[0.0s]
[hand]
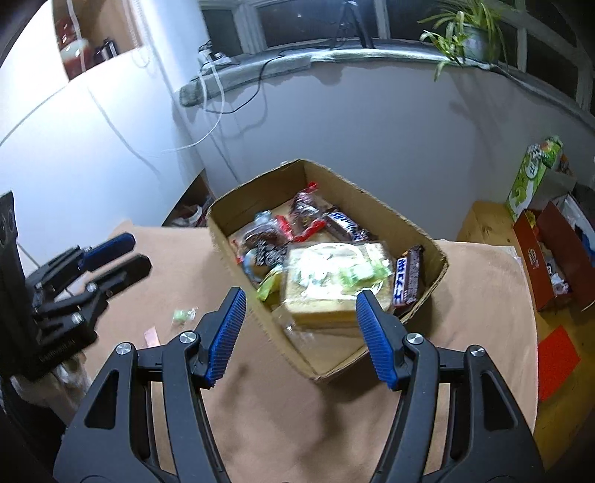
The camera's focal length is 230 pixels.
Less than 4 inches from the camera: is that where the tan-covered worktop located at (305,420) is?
No
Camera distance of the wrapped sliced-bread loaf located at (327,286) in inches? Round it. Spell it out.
Eight inches
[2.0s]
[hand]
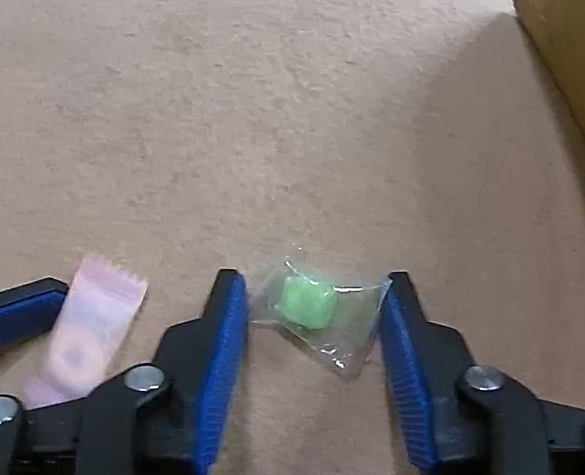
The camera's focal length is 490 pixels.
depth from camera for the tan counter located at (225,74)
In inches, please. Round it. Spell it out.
Six inches
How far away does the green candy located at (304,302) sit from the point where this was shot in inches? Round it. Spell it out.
Five inches
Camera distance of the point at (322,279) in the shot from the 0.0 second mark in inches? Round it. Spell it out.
Nine inches
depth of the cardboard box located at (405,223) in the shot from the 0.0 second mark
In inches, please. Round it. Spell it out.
Nine inches
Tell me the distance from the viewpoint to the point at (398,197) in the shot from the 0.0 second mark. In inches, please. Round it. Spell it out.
Twenty-seven inches
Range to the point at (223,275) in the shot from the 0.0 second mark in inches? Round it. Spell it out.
Twelve inches
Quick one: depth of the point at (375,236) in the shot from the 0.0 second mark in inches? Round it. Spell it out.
Eleven inches
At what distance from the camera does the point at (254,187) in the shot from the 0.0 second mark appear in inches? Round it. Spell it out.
Thirteen inches
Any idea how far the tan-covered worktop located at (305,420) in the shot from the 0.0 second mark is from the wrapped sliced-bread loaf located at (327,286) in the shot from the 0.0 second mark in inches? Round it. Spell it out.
Five inches
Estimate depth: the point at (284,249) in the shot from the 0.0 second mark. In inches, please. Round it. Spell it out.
Eleven inches
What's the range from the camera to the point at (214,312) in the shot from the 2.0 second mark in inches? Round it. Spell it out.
Four inches
